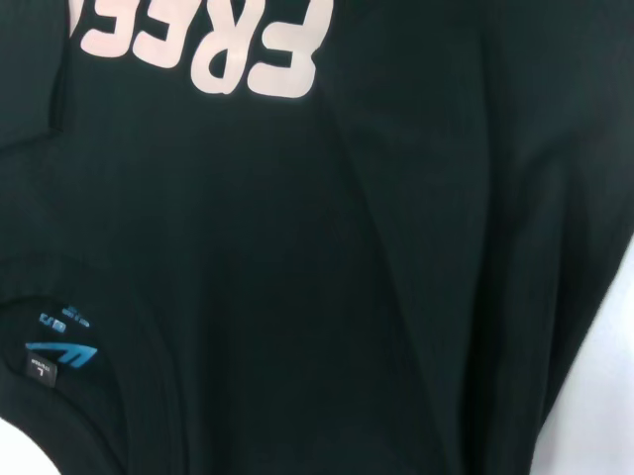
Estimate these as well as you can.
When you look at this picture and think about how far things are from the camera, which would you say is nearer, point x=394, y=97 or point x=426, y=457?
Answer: Point x=426, y=457.
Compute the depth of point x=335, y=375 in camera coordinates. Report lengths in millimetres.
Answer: 223 millimeters.
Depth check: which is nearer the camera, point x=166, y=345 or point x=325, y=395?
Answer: Point x=325, y=395.
